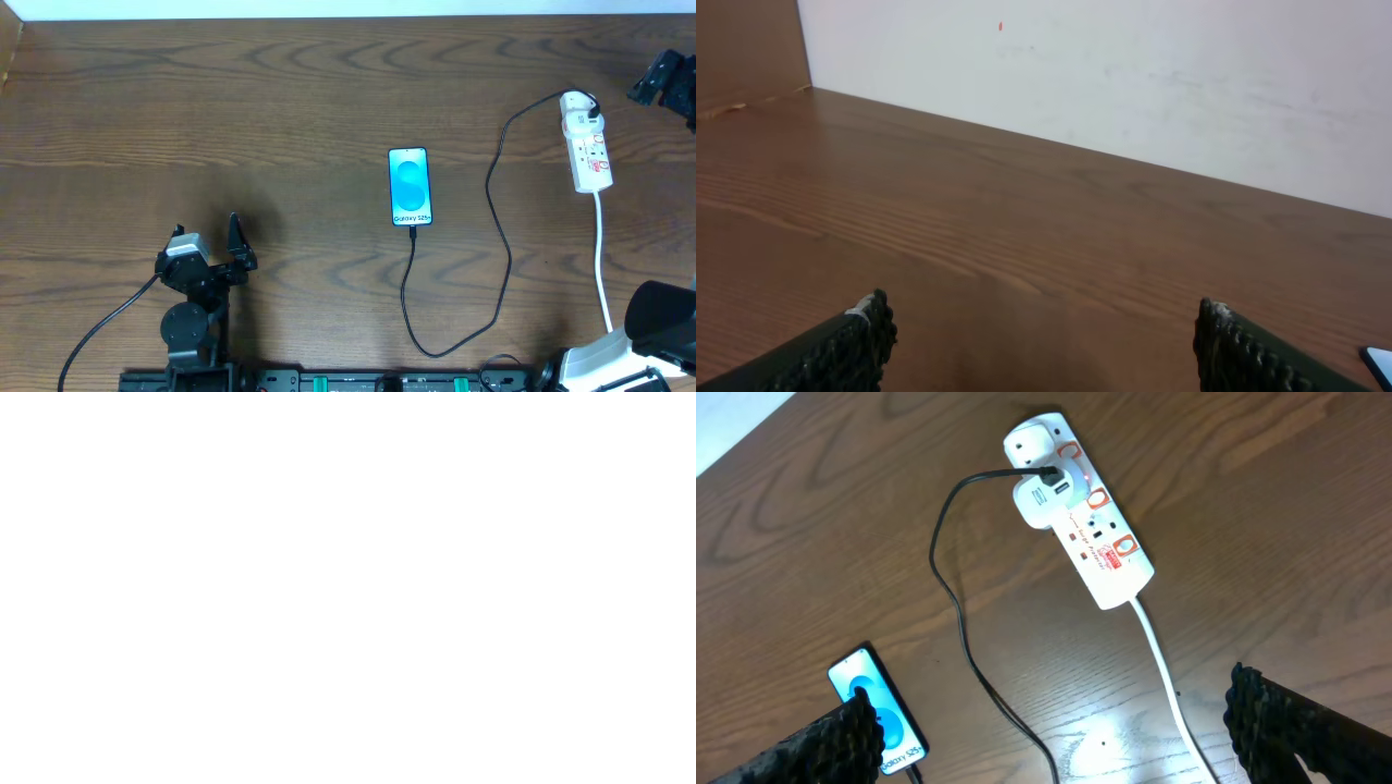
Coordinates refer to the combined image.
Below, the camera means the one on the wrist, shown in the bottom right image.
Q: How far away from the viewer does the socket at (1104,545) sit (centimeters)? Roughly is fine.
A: 35 cm
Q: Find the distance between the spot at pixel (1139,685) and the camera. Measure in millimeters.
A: 377 mm
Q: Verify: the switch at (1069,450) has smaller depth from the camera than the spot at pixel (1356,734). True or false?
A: false
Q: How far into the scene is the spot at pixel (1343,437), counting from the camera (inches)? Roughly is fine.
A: 13 in
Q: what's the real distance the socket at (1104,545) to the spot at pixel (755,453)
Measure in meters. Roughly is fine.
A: 0.47 m
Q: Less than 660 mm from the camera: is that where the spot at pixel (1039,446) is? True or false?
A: true
